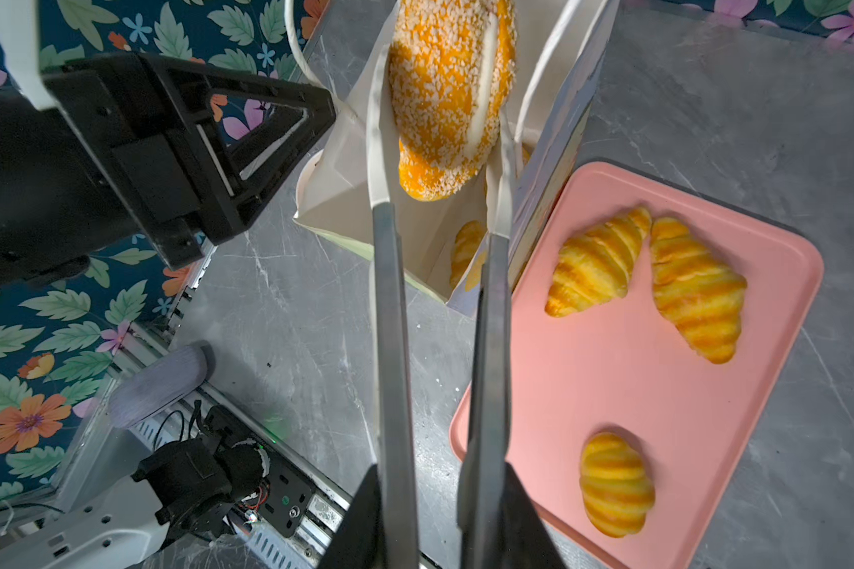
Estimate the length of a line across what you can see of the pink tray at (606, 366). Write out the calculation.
Real span ~ 38.3 cm
Opposite edges: (555, 527), (708, 201)
Span in pixels = sqrt((708 - 555)**2 + (527 - 201)**2) = 360 px
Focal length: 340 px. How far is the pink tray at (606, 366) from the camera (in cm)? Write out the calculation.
Depth = focal length * real span / span in pixels = 340 * 38.3 / 360 = 36.2 cm
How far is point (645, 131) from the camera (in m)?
0.422
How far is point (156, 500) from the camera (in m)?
0.325
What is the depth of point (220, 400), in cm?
50.9
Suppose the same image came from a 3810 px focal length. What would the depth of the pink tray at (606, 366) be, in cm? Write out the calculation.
Depth = focal length * real span / span in pixels = 3810 * 38.3 / 360 = 405.3 cm
